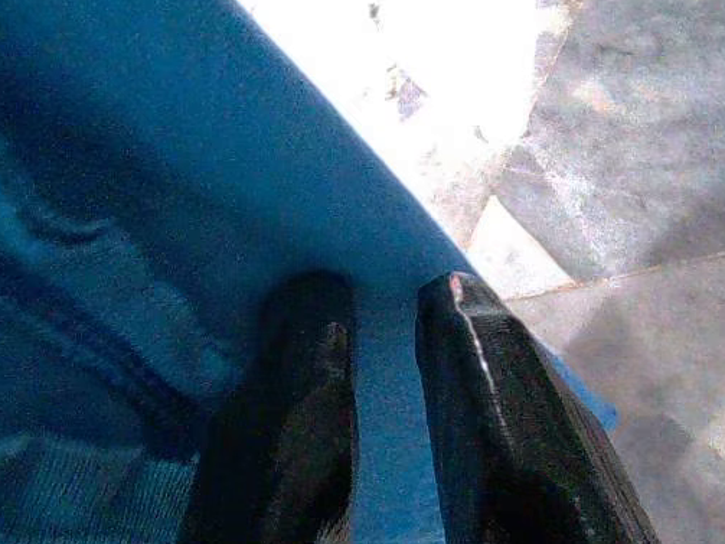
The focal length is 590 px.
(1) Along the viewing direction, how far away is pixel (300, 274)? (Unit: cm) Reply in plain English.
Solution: The depth is 9.6 cm.
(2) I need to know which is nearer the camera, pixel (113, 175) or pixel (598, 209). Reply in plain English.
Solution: Pixel (113, 175) is closest.
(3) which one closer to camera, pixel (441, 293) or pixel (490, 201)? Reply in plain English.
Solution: pixel (441, 293)
